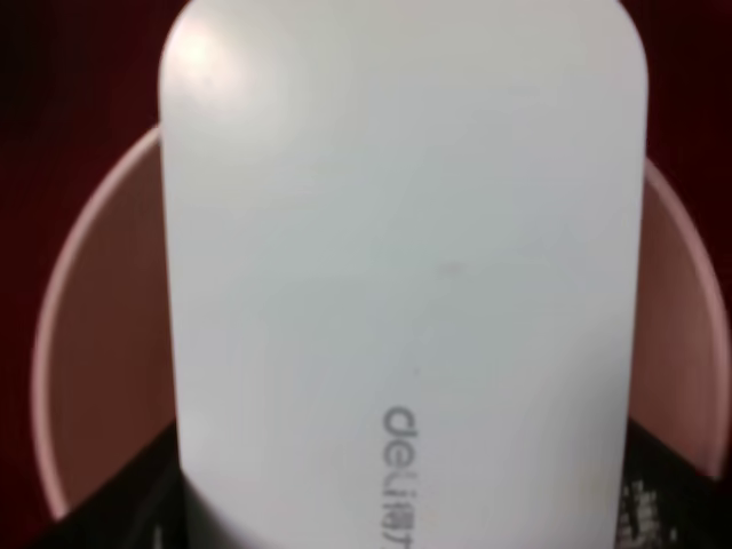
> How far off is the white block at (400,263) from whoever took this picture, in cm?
8.5 centimeters.
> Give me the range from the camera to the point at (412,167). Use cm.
8.2 centimeters.
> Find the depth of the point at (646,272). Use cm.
16.2 centimeters.
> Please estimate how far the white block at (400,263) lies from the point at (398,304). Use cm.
0.5 centimeters.
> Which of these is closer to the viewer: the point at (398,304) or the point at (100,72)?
The point at (398,304).
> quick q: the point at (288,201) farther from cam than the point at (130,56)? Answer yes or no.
No.
